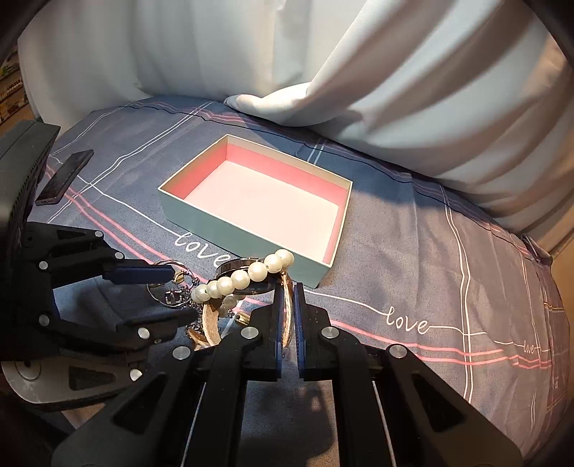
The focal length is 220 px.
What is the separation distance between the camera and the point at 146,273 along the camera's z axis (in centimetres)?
13.9

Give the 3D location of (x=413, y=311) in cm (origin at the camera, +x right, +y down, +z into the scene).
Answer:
(16.0, 9.9, 22.9)

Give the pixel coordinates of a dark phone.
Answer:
(64, 176)

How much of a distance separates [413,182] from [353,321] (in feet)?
1.114

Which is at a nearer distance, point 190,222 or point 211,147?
point 190,222

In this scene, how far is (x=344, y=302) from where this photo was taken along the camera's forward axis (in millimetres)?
224

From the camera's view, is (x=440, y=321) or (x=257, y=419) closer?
(x=257, y=419)

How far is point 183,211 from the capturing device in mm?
220

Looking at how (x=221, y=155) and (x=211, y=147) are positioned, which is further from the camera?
(x=221, y=155)

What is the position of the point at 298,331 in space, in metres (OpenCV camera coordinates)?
(0.005, 0.040, 0.083)

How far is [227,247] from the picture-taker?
0.236m

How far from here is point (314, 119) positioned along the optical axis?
15.09 inches

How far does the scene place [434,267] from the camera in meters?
0.274

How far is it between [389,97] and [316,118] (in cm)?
15.4

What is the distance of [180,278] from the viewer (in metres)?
0.208

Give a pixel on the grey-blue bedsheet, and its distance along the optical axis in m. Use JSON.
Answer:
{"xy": [430, 251], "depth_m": 0.291}

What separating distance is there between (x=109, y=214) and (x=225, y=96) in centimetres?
42.3

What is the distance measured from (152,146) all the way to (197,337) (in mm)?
366

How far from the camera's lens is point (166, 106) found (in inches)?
18.26
